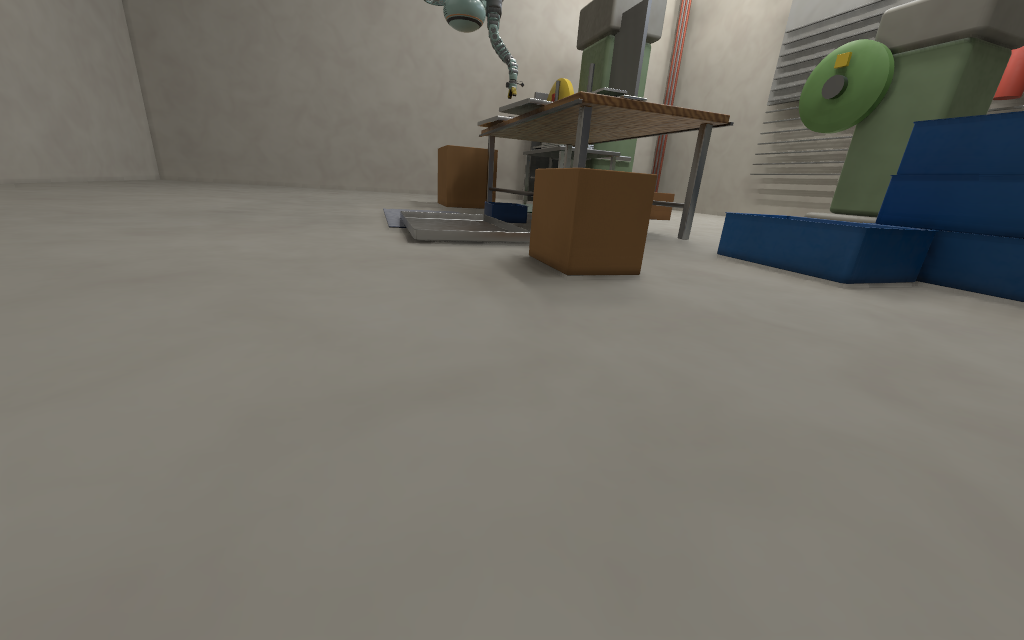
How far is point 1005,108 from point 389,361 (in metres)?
5.819

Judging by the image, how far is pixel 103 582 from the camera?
0.281 meters

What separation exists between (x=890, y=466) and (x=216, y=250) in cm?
178.5

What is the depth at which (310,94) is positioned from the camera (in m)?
6.071

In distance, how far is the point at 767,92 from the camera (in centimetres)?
584.5

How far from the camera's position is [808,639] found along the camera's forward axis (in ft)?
0.906

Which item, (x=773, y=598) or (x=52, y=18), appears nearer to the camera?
(x=773, y=598)

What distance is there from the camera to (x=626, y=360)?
0.711m

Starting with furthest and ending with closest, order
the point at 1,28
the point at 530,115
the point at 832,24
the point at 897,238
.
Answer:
the point at 832,24 → the point at 1,28 → the point at 530,115 → the point at 897,238

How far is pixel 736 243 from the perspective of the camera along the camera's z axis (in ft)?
6.570

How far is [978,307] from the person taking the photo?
4.314ft

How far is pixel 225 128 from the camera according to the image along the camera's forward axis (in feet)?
19.296

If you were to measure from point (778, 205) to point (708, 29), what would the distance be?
11.606 feet

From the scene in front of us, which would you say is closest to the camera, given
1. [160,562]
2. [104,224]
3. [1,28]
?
[160,562]

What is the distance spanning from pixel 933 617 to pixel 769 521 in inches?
4.40

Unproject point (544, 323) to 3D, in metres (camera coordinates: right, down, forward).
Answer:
(0.072, 0.008, 0.873)

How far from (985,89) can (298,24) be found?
7672mm

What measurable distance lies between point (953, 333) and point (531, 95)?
7372 millimetres

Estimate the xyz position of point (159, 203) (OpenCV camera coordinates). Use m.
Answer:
(-2.416, -0.798, 2.694)

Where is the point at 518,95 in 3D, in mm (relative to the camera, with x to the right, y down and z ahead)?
(116, -4013, 7025)

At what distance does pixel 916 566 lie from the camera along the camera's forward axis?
0.339 m

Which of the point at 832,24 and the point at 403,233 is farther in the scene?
the point at 832,24

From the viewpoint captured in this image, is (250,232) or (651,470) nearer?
(651,470)
